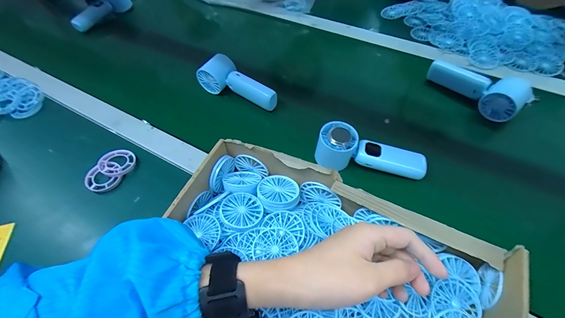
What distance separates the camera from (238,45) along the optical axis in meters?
0.963

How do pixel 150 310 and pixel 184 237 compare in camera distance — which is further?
pixel 184 237

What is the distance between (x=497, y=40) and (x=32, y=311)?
794 millimetres

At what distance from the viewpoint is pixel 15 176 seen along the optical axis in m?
0.440

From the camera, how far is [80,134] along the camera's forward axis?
0.449 meters

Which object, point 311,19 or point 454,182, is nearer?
point 311,19

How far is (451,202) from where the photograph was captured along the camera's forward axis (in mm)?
829

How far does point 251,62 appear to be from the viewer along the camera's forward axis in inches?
40.91

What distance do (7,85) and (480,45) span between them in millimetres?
881

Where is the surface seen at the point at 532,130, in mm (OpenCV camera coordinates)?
(590, -68, 678)

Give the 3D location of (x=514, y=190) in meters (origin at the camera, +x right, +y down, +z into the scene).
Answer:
(0.598, 0.081, 0.739)

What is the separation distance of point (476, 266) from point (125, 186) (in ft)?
1.539

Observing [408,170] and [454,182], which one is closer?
[408,170]

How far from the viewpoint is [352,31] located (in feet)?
2.112

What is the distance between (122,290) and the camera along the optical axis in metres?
0.200

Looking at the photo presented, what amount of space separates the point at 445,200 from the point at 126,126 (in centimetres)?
83.9

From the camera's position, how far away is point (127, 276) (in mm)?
197

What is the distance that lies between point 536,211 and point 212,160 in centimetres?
81.2

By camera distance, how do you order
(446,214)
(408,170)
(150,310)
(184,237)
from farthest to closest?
(446,214)
(408,170)
(184,237)
(150,310)

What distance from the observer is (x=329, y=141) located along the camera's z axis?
40.5cm

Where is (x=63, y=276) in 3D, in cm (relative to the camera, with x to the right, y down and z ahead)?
(-16.5, 8.8, 21.6)

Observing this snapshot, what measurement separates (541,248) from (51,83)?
43.29 inches

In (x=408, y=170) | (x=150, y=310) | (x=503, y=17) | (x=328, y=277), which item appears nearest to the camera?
(x=150, y=310)
